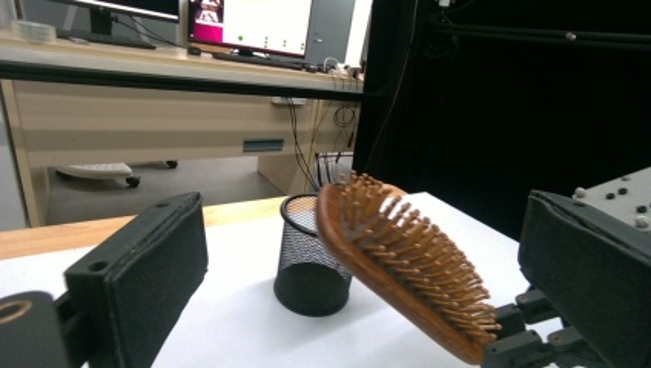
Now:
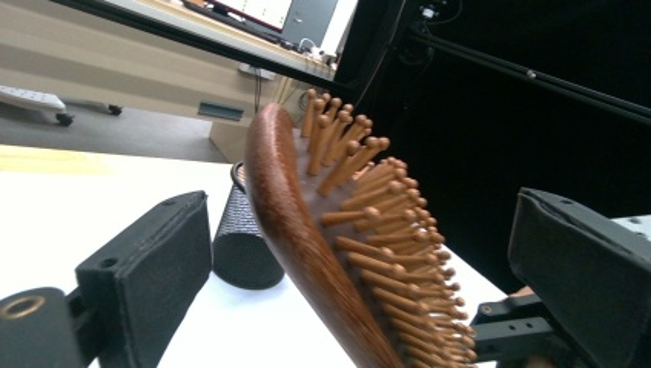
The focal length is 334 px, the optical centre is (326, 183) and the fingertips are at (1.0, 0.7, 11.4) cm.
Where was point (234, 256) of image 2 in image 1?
[298, 286]
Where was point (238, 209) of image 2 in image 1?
[294, 243]
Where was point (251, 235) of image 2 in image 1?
[310, 263]
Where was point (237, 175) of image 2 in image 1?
[286, 211]
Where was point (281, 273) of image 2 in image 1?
[345, 297]
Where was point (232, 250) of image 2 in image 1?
[295, 281]
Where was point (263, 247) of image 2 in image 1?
[324, 274]
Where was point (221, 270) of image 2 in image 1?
[288, 301]
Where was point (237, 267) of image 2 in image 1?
[302, 296]
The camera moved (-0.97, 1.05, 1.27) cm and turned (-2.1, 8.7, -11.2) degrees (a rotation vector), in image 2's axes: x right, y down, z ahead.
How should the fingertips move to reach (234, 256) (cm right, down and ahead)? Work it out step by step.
In image 1: (298, 286)
Lens distortion: small
Corrected for the turn = (298, 286) rotated by (2.1, -8.7, 11.2) degrees = (228, 263)
Shift in y = 263 − 256 = 7 px, too small to triangulate
Depth by eye ≈ 30.7 cm
Right of the camera = (x − centre x) × depth ÷ focal length = (234 − 326) × 30.7 ÷ 334 = -8.5 cm
Down from the camera = (y − centre y) × depth ÷ focal length = (256 − 183) × 30.7 ÷ 334 = 6.7 cm
From the fingertips = (right, down, depth) − fingertips = (-8.5, 6.7, 30.7) − (1.0, 0.7, 11.4) = (-9.5, 6.0, 19.3) cm
If I closed now, would that point be between the fingertips? no
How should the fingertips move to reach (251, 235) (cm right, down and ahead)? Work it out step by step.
In image 1: (310, 263)
Lens distortion: small
Corrected for the turn = (310, 263) rotated by (2.1, -8.7, 11.2) degrees = (245, 242)
Shift in y = 242 − 235 = 7 px, too small to triangulate
Depth by eye ≈ 29.5 cm
Right of the camera = (x − centre x) × depth ÷ focal length = (251 − 326) × 29.5 ÷ 334 = -6.6 cm
Down from the camera = (y − centre y) × depth ÷ focal length = (235 − 183) × 29.5 ÷ 334 = 4.6 cm
From the fingertips = (right, down, depth) − fingertips = (-6.6, 4.6, 29.5) − (1.0, 0.7, 11.4) = (-7.6, 3.9, 18.1) cm
If I closed now, would that point be between the fingertips? no
